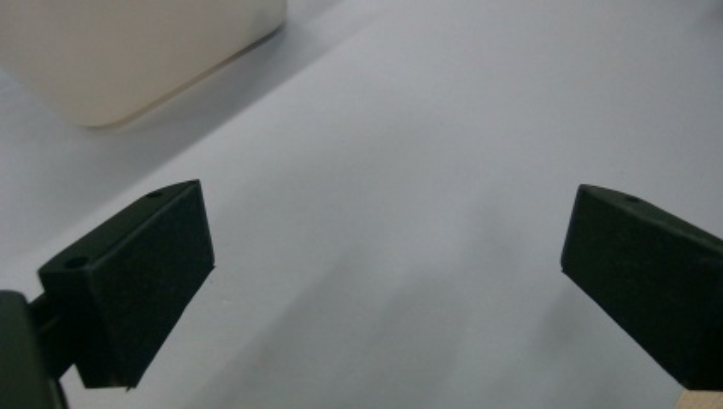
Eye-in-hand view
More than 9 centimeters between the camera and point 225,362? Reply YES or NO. YES
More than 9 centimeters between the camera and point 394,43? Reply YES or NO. YES
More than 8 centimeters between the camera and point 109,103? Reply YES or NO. YES
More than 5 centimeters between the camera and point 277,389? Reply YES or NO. YES
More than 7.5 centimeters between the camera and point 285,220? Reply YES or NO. YES
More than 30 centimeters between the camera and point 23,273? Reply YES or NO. NO
